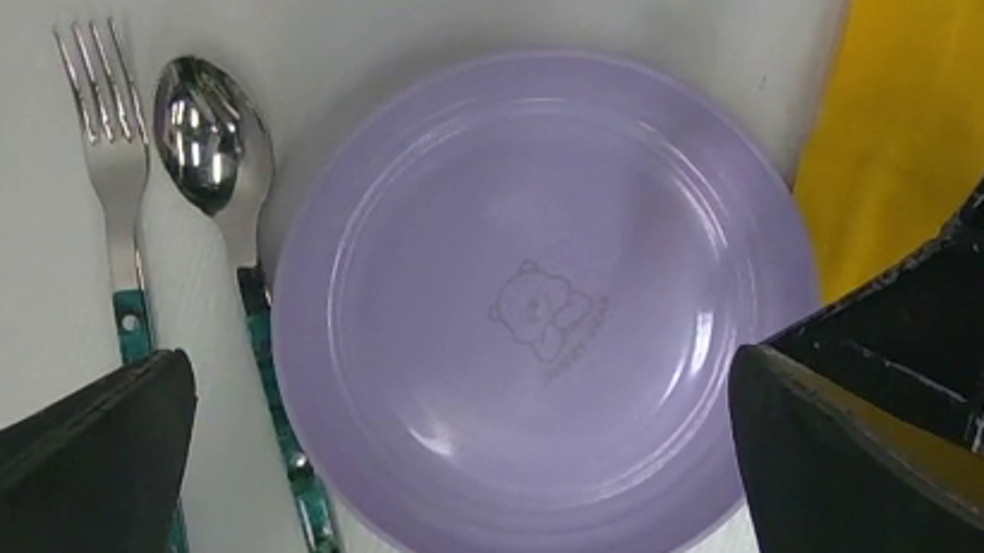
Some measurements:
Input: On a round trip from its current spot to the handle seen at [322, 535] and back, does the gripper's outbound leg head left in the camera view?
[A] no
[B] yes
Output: [B]
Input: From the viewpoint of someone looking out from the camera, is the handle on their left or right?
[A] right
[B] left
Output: [B]
